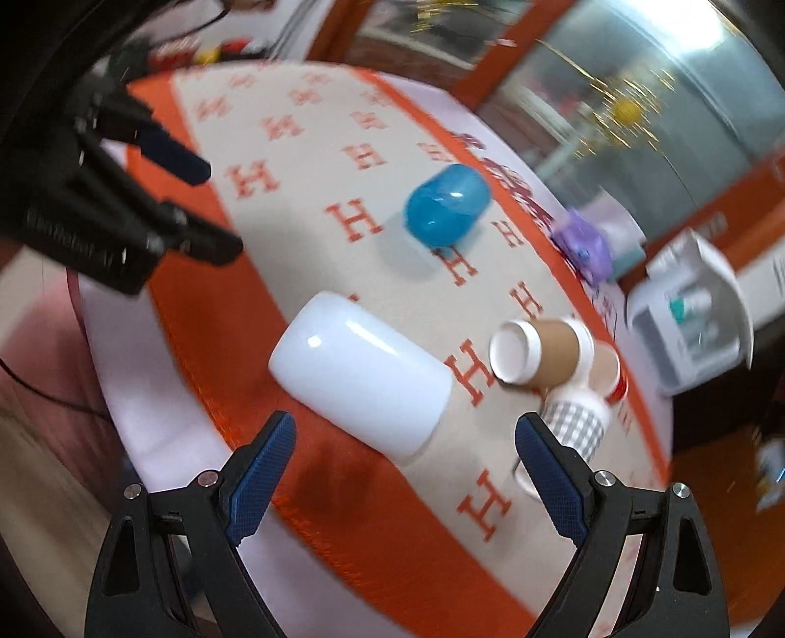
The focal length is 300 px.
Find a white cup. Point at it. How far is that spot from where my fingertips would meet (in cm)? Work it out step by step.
Where the fingertips would meet: at (408, 420), depth ≈ 12.9 cm
White cup: at (339, 359), depth ≈ 14.5 cm
Ahead = object depth - fingertip depth = 14.5 - 12.9 = 1.6 cm
Right of the fingertips ≈ -3.4 cm
Down from the fingertips ≈ -2.5 cm
Straight-line distance = sqrt(ahead^2 + right^2 + down^2) = sqrt(1.6^2 + (-3.4)^2 + (-2.5)^2) = 4.5 cm
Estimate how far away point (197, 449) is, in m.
0.133
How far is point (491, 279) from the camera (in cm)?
32.6
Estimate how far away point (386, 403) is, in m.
0.149
